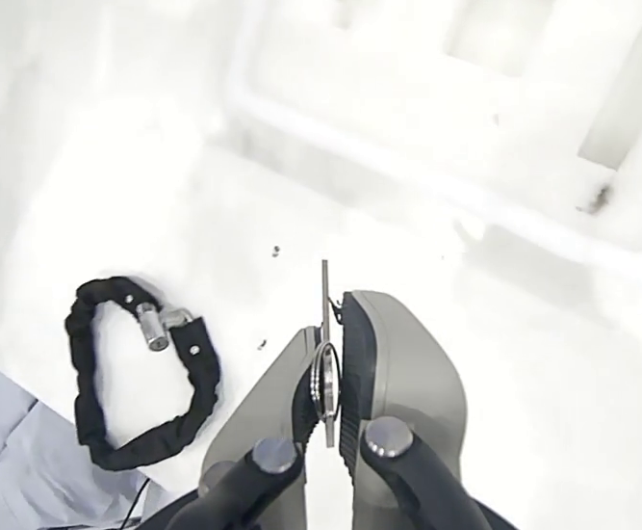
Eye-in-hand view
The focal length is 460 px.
**Question:** Depth estimate for the spot at pixel [197, 338], please.
**Answer:** 42 cm

**Question:** Could you check if the spot at pixel [4, 134] is closer to the camera than 80 cm?
**Answer:** Yes

**Question:** Kindly provide the distance between the spot at pixel [197, 338] and the spot at pixel [379, 445].
**Answer:** 36 cm

**Question:** how far away is the spot at pixel [349, 32] from the camera in this shot
**Answer:** 31 cm

**Question:** How far is the spot at pixel [4, 134] located from the spot at pixel [69, 396]?
**Answer:** 29 cm

**Question:** How far is the spot at pixel [581, 91] from the spot at pixel [613, 484]?
**Answer:** 25 cm

**Question:** Which lies at a shorter distance from the camera: the spot at pixel [613, 484] or the spot at pixel [379, 445]?
**Answer:** The spot at pixel [379, 445]

